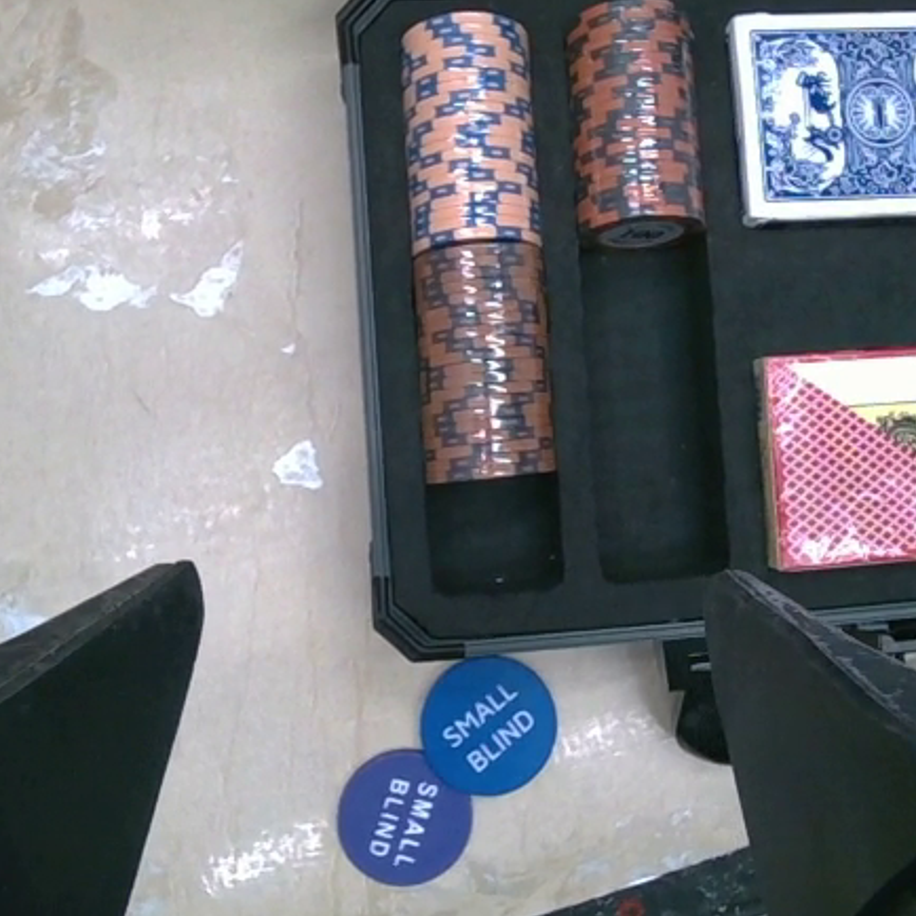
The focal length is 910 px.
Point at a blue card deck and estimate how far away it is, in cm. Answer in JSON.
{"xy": [874, 91], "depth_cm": 28.2}
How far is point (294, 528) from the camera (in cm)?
32.1
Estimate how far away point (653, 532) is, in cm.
30.2
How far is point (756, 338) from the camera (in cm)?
28.3
